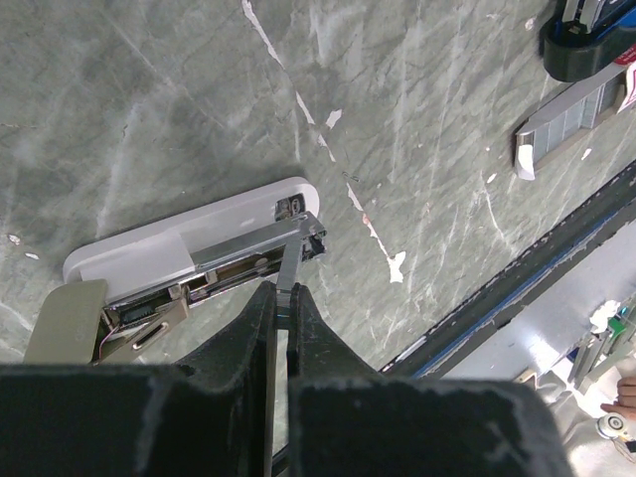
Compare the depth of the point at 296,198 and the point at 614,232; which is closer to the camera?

the point at 296,198

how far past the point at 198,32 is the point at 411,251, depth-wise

15.1 cm

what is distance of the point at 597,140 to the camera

32.5 cm

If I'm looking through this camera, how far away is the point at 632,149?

37.0 cm

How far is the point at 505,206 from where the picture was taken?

31.0 cm

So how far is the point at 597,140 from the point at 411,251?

17.4 cm

